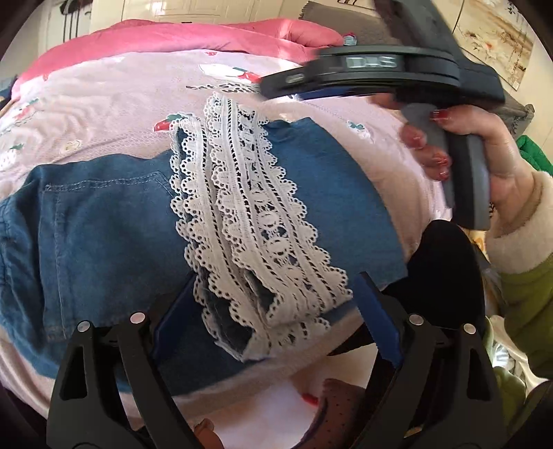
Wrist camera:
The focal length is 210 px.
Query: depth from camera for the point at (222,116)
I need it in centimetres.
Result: It's 16.7 cm away.
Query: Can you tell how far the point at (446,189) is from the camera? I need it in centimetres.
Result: Its depth is about 13.3 cm.
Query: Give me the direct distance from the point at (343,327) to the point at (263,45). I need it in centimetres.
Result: They're about 87.4 cm apart.
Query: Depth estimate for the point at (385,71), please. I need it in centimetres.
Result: I'd say 8.2 cm.
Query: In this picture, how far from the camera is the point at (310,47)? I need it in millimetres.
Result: Around 858 mm.
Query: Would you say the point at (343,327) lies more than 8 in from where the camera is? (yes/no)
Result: No
